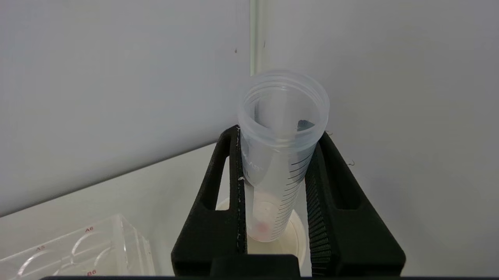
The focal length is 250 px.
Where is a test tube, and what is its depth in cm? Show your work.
Position in the image: (276, 164)
Opposite edges: (240, 142), (307, 167)
Apparent size = √((307 - 240)² + (167 - 142)²) = 72 px
Physical size ≈ 3.3 cm
Depth = focal length × physical size / apparent size = 250 × 3.3 / 72 = 11.5 cm
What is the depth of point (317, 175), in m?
0.104
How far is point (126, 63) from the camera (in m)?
0.247
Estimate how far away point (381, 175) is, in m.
0.190
